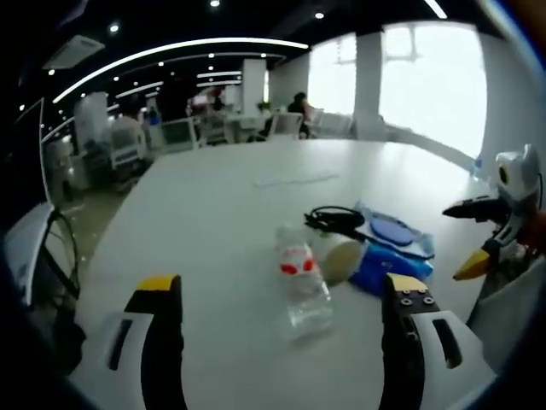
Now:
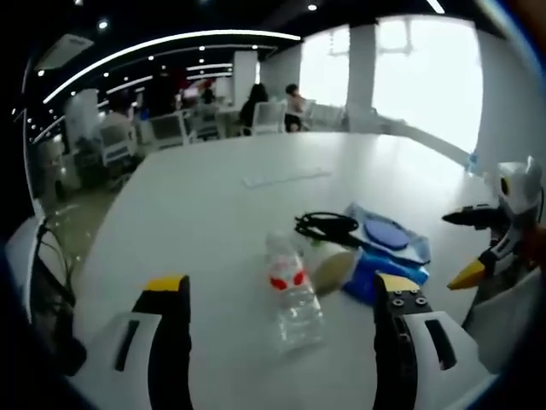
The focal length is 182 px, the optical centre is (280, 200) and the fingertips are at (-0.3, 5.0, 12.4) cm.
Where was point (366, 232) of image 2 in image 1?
[372, 229]
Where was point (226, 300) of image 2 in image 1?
[234, 289]
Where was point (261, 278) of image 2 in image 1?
[270, 268]
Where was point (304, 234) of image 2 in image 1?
[313, 227]
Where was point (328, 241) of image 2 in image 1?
[336, 233]
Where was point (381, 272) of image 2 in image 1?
[390, 272]
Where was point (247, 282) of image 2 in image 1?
[256, 272]
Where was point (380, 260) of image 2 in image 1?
[386, 252]
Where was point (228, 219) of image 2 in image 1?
[238, 216]
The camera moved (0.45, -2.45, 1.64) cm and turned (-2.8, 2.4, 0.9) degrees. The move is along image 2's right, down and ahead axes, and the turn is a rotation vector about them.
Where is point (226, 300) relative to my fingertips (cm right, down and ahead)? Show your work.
In image 1: (234, 289)
Lens distortion: too large to triangulate
Depth: about 21.9 cm
Right of the camera: about -7.6 cm
Down from the camera: about 14.0 cm
From the fingertips = (right, down, depth) - fingertips = (-7.6, 14.0, 21.9) - (-0.3, 5.0, 12.4) = (-7.3, 9.0, 9.5) cm
Between the fingers? no
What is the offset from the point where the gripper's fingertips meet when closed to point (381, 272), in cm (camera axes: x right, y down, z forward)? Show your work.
In image 1: (390, 272)
Lens distortion: too large to triangulate
Depth: about 22.9 cm
Right of the camera: about 15.4 cm
Down from the camera: about 11.1 cm
From the fingertips = (right, down, depth) - fingertips = (15.4, 11.1, 22.9) - (-0.3, 5.0, 12.4) = (15.7, 6.1, 10.5) cm
Between the fingers? no
